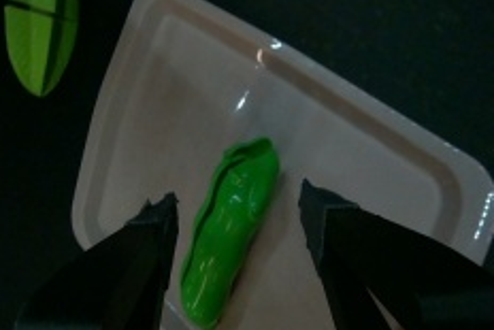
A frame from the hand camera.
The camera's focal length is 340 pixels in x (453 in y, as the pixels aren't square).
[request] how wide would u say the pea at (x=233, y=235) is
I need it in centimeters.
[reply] Close to 3.2 centimeters.
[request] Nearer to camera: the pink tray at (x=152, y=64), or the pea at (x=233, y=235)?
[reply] The nearer one is the pea.
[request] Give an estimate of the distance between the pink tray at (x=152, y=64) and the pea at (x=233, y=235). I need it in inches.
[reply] Just about 4.4 inches.
